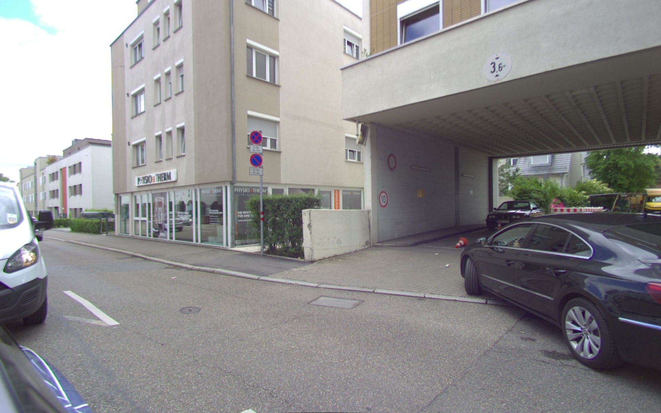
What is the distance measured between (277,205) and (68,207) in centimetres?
5328

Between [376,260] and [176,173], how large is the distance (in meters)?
10.8

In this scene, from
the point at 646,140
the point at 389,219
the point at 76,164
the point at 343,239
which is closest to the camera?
the point at 343,239

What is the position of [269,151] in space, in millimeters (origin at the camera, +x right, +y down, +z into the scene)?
(-2301, -2154, 14195)

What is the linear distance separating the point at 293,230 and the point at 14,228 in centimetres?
630

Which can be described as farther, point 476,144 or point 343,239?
point 476,144

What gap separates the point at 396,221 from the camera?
12.2 m

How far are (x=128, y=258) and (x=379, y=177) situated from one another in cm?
940

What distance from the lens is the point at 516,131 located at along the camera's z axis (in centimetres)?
1306

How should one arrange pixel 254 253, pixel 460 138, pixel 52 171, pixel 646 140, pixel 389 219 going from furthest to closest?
pixel 52 171
pixel 646 140
pixel 460 138
pixel 389 219
pixel 254 253

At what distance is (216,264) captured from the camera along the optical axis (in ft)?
31.3

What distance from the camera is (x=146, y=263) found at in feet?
36.2

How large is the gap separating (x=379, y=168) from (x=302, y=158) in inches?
199

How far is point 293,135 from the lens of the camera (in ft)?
50.0

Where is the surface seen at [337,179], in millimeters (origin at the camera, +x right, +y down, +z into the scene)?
(593, -1284, 17359)

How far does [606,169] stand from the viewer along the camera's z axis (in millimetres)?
36979

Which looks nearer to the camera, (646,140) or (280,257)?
(280,257)

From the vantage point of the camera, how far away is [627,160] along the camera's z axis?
3472cm

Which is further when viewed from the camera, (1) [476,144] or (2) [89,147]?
(2) [89,147]

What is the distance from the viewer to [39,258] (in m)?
4.37

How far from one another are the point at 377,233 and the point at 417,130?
427 cm

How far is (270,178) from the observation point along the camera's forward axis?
1421 cm

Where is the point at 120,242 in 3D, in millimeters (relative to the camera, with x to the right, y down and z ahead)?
(-10333, 1799, 17348)
